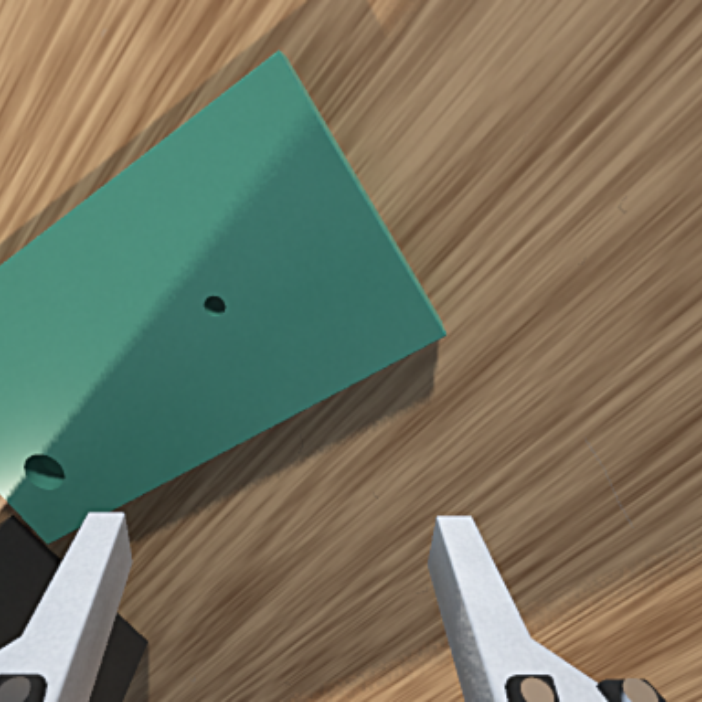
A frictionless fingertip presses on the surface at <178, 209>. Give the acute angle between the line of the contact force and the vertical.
0 deg
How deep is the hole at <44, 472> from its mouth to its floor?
0.4 inches
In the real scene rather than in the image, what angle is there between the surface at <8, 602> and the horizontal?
90 deg
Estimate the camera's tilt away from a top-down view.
22 deg
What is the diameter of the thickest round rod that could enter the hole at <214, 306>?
0.3 inches
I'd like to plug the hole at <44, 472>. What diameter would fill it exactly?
0.7 inches
